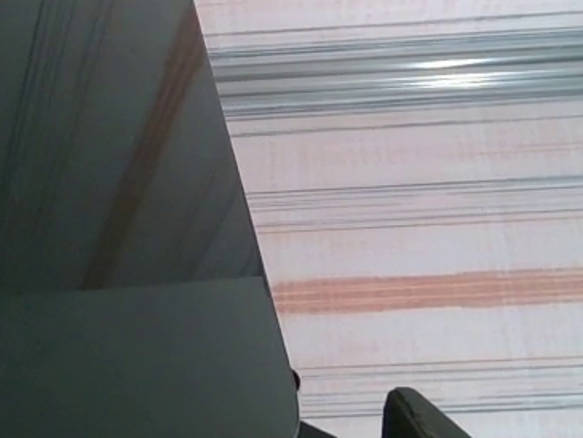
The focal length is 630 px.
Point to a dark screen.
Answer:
(80,149)

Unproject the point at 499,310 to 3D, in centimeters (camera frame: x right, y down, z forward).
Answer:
(21.0, 9.3, 65.8)

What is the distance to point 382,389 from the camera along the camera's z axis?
0.63 meters

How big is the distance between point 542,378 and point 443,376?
0.10 m

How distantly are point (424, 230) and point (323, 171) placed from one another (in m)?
0.13

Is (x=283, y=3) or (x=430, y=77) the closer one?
(x=283, y=3)

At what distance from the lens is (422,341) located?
64.5 centimetres

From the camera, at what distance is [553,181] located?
70.9cm

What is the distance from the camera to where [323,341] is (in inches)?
25.26

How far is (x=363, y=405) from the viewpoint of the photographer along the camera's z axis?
62.1 cm

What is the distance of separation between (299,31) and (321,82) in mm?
73

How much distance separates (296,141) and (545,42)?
30.0 centimetres

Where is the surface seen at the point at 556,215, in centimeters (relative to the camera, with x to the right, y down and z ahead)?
(28.3, -0.5, 69.6)

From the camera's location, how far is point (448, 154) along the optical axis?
717mm

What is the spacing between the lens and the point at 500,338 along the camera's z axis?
0.65 m

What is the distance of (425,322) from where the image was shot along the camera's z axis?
0.65 metres

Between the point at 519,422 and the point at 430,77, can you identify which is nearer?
the point at 519,422

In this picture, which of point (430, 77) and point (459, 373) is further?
point (430, 77)
